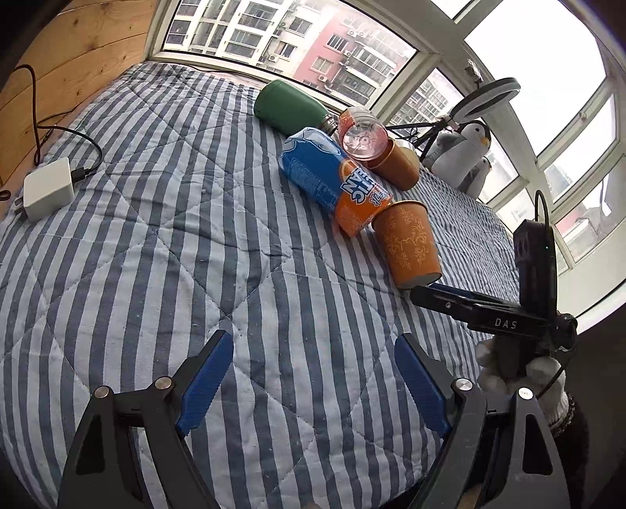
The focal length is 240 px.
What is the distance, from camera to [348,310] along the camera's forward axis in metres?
0.210

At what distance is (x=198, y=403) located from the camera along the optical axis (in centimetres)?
7.1

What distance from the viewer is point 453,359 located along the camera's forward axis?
0.825 ft

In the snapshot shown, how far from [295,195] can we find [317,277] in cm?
10.1

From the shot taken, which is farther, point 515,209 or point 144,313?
point 515,209

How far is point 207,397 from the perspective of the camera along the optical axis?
0.258 ft

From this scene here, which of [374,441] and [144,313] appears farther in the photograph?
[374,441]

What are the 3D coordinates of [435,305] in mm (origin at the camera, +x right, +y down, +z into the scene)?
(106, 33, 191)

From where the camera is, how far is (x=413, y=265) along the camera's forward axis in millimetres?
237

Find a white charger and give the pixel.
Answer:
[49,188]

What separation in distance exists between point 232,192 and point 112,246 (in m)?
0.123

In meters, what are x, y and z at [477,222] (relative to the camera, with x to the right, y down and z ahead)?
(0.582, -0.157, 0.706)

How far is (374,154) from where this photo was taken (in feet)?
1.287

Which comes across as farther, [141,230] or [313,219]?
[313,219]

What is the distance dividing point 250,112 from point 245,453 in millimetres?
424

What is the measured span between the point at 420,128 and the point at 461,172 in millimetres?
233

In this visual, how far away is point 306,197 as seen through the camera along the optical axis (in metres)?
0.265

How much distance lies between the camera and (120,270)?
0.126 metres
